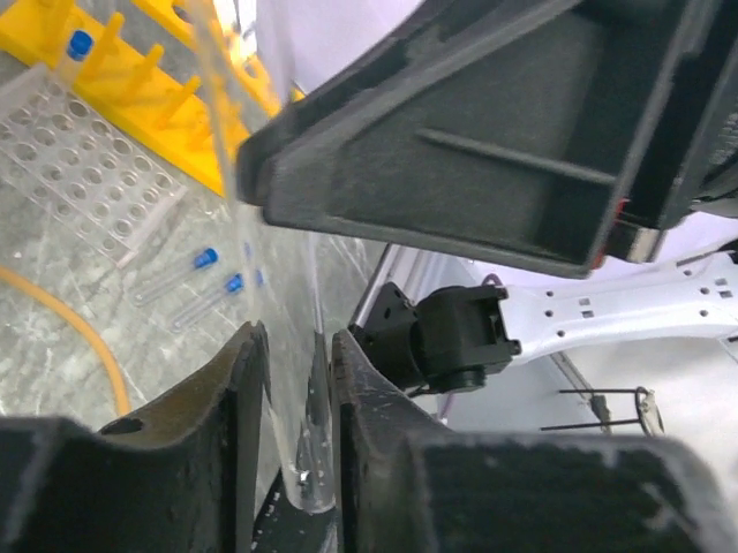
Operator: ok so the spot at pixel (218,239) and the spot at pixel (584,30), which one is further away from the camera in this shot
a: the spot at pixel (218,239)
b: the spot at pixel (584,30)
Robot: a
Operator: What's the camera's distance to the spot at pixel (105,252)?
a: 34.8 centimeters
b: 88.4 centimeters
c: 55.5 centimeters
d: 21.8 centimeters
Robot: a
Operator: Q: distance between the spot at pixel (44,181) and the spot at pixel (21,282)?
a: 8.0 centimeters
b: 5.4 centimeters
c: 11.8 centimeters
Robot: a
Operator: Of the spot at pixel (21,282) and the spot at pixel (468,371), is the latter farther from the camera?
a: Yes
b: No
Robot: a
